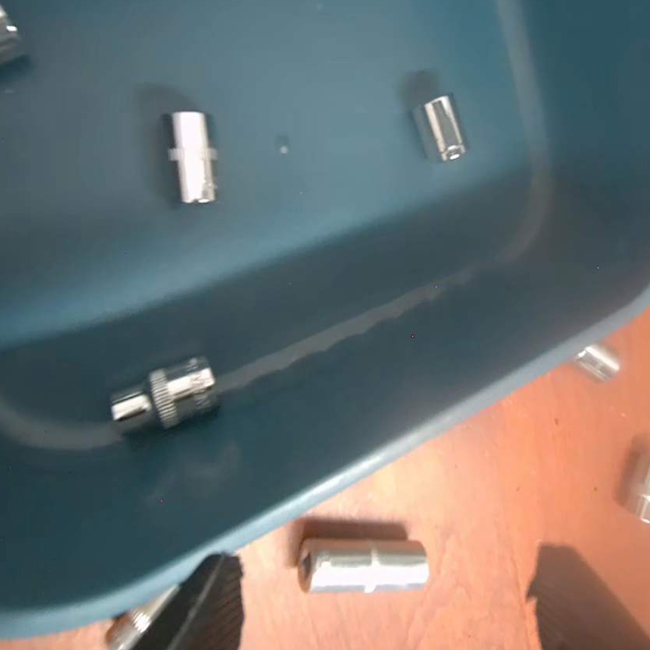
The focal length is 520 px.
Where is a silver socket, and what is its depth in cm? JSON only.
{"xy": [340, 566], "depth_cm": 18.7}
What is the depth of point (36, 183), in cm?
15.0
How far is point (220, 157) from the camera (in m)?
0.171
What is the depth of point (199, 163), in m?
0.157
